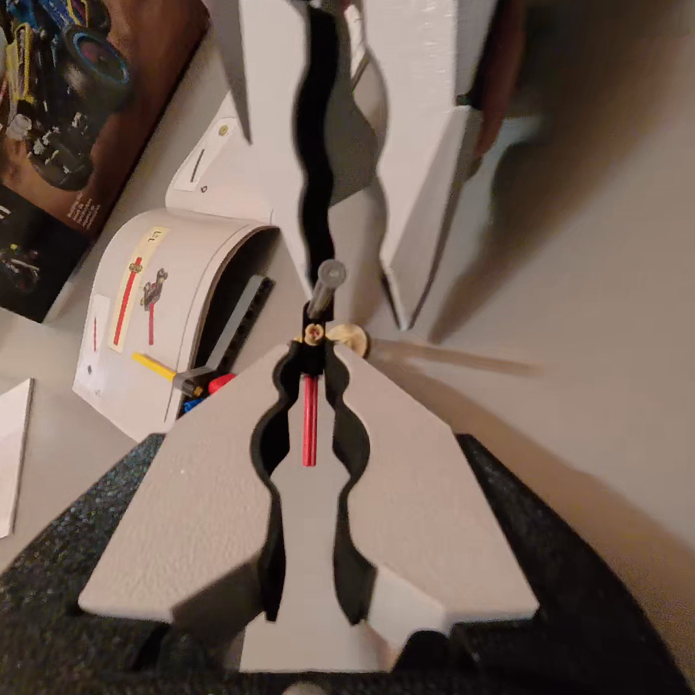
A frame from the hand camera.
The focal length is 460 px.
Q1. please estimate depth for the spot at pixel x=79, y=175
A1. 30.4 cm

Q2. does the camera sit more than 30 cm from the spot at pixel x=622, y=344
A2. nope

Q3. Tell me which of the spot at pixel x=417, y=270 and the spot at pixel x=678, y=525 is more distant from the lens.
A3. the spot at pixel x=417, y=270

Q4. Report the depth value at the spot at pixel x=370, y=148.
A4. 19.8 cm

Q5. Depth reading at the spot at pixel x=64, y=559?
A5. 6.3 cm

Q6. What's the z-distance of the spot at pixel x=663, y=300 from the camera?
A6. 14.2 cm

